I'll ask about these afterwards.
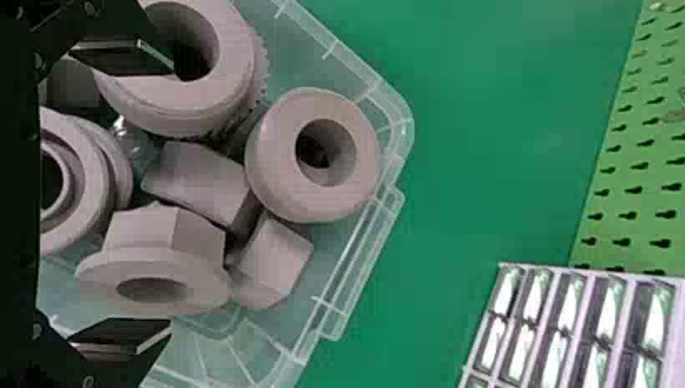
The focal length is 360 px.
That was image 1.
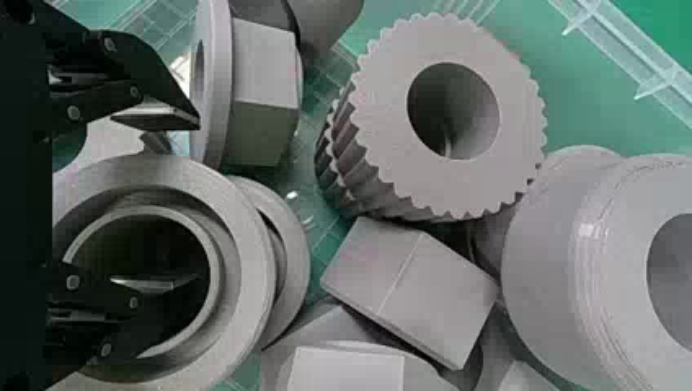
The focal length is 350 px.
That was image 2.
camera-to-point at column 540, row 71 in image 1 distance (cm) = 64.4
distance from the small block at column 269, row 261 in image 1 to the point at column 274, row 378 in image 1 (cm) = 9.0
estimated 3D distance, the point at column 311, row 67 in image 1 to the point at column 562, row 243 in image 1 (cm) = 54.7
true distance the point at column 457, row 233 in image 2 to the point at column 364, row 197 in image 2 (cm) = 6.9
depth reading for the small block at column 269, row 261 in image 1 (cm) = 30.1
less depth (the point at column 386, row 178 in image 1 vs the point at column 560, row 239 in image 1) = point at column 386, row 178 in image 1
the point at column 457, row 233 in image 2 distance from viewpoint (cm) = 22.0
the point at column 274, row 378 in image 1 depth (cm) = 25.0
